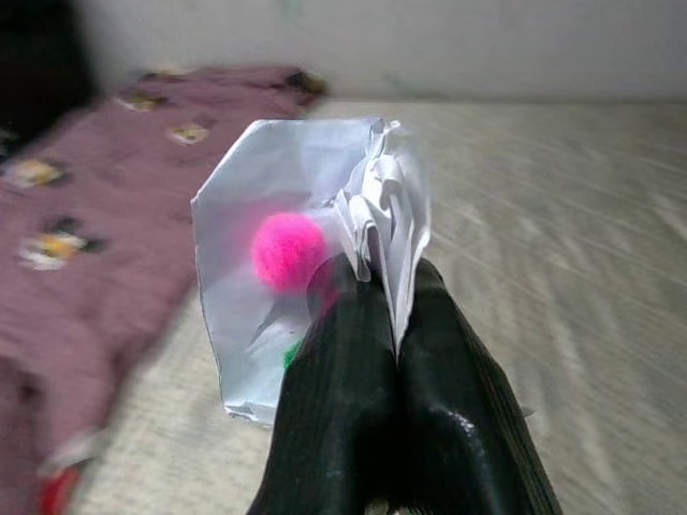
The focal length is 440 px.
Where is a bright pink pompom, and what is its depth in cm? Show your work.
Location: (288, 250)
Edge pixels: (264, 282), (309, 217)
Apparent size = sqrt((309 - 264)^2 + (282 - 217)^2) = 79 px
Physical size ≈ 2.0 cm
Distance = focal length * physical size / apparent size = 440 * 2.0 / 79 = 11.1 cm
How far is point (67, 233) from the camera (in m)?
0.765
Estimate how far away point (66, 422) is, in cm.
46.3
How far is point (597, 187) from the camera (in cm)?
83.8
